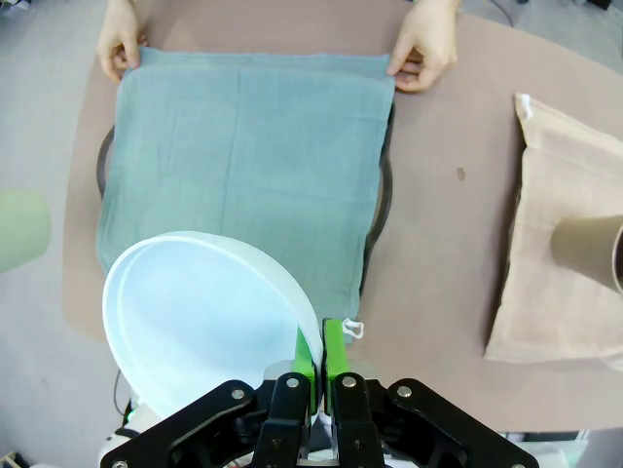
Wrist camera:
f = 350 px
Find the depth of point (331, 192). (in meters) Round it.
Its depth is about 0.44 meters.
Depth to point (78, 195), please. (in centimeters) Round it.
Estimated at 50 centimeters.
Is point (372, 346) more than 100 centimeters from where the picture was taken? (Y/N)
N
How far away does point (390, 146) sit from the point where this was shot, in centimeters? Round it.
Point (390, 146) sits about 43 centimeters away.
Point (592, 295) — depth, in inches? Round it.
The depth is 16 inches.
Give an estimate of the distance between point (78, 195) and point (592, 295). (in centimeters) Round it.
That's roughly 82 centimeters.
